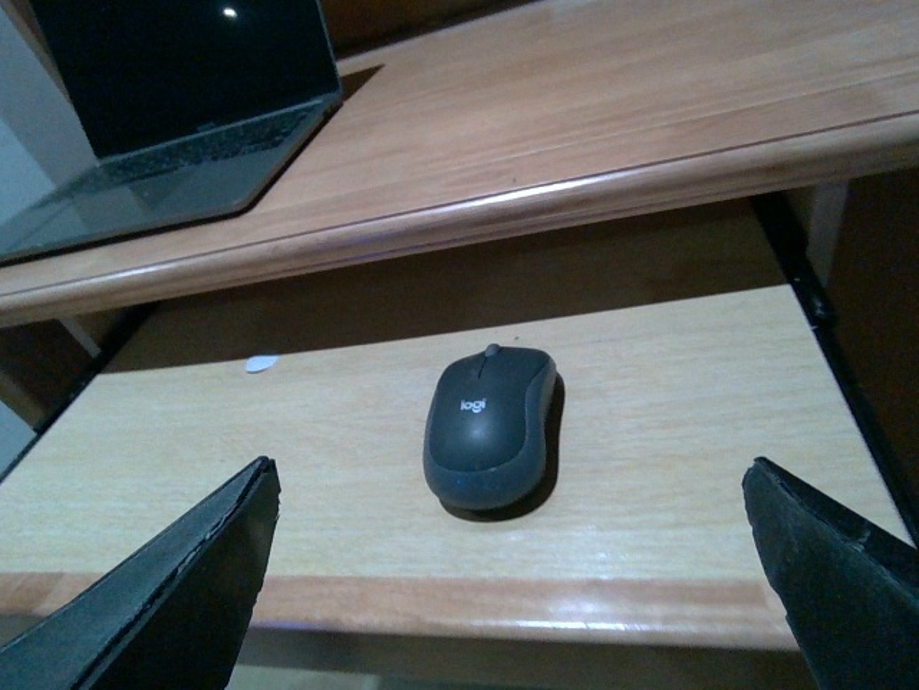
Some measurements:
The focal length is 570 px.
Q: Across, is the mouse at (490, 426) bigger than 8.9 centimetres? Yes or no?
A: No.
Q: Find the real distance, not the image one, between the black rail at (810, 311) and the mouse at (490, 426). [cm]
A: ~17.2 centimetres.
Q: Where along the depth axis is the mouse at (490, 426), counting from the camera? [cm]
A: ~23.5 centimetres.
Q: At what distance from the camera does the black rail at (810, 311) appear? [cm]
A: ~27.8 centimetres.
